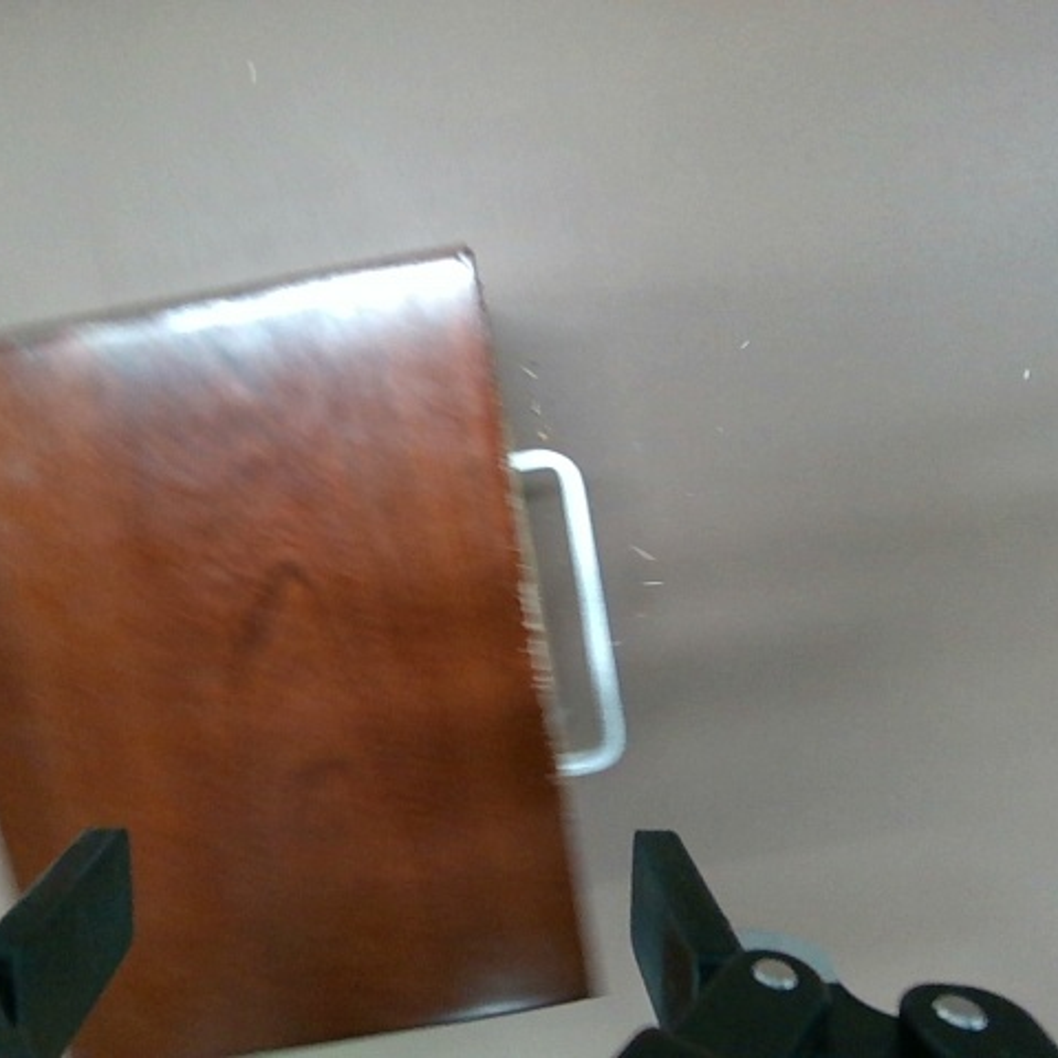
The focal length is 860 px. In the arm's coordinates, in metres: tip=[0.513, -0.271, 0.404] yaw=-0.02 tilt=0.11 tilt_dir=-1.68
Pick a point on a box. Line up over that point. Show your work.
Box: pixel (245, 662)
Where the gripper would land: (418, 592)
Offset right in the picture ≈ -0.075 m
Offset up in the picture ≈ -0.030 m
Picture right, in the arm's axes = (cos(yaw), sin(yaw)) = (cos(-0.02), sin(-0.02)) = (1.000, -0.020)
Picture up, in the arm's axes = (-sin(yaw), cos(yaw)) = (0.020, 1.000)
Move = offset right × picture right + offset up × picture up = -0.075 × (1.000, -0.020) + (-0.030) × (0.020, 1.000) = (-0.076, -0.028) m
New position = tip + move = (0.513, -0.271) + (-0.076, -0.028) = (0.437, -0.299) m
Distance to move = √((-0.076)² + (-0.028)²) = 0.081 m
Already lined up (within 0.02 m)? 0.081 ≥ 0.02, so no
